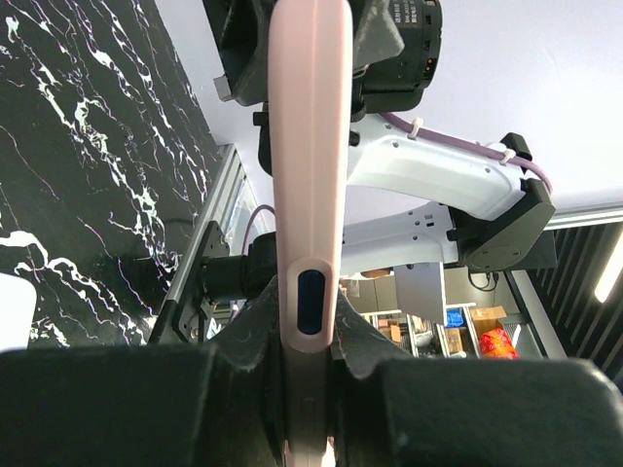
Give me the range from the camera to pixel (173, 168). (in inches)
19.9 inches.
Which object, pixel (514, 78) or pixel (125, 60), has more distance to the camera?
Pixel (514, 78).
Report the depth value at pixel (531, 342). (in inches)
166.6 inches.
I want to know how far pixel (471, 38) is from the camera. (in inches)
23.2 inches.
